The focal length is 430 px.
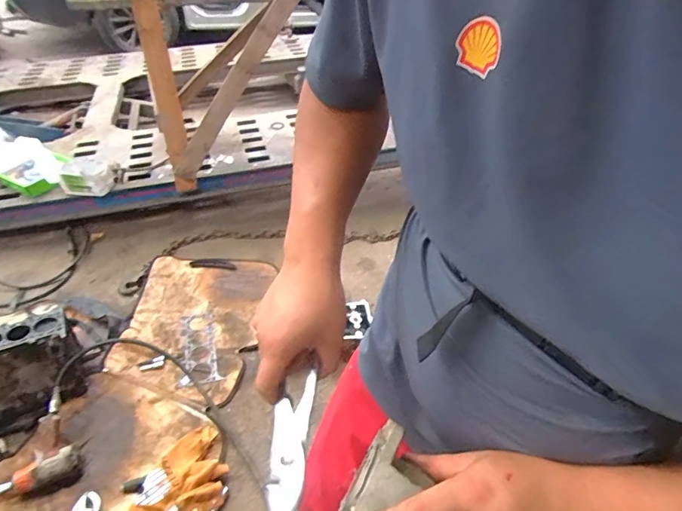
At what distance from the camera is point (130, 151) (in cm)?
217.1

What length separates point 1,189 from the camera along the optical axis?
77.15 inches

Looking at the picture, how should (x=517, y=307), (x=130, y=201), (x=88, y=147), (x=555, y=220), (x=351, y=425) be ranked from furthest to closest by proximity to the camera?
(x=88, y=147) > (x=130, y=201) > (x=351, y=425) > (x=517, y=307) > (x=555, y=220)

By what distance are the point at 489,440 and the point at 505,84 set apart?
27.0cm

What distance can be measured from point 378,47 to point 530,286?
190 mm

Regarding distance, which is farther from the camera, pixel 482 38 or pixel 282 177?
pixel 282 177

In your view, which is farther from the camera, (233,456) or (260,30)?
(260,30)

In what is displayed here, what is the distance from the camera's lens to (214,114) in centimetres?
176.7

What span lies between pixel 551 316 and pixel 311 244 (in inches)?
8.27

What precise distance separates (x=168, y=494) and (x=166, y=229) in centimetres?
124.5

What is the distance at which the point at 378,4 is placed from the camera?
28.0 cm

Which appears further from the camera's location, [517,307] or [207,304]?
[207,304]

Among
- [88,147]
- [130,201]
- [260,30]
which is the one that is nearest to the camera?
[260,30]

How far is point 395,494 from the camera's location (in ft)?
1.052

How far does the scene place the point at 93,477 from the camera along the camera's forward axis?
1.194 meters

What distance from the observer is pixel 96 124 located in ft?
8.027

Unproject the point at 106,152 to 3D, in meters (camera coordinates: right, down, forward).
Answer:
(-1.209, -0.531, 2.137)

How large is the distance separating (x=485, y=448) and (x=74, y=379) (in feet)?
4.710

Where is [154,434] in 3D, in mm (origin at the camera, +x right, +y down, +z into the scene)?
(-581, 556, 1295)

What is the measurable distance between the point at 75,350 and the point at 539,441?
4.720ft

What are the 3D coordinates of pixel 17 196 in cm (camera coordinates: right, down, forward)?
(-151.2, -27.7, 191.2)

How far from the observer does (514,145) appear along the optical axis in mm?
233

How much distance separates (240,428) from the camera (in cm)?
133.3
